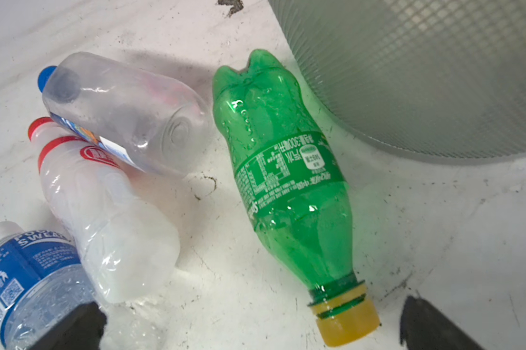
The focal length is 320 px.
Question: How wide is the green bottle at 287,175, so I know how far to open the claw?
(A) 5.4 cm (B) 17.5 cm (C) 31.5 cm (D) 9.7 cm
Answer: A

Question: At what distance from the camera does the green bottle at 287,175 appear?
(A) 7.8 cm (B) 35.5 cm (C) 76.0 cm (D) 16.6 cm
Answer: D

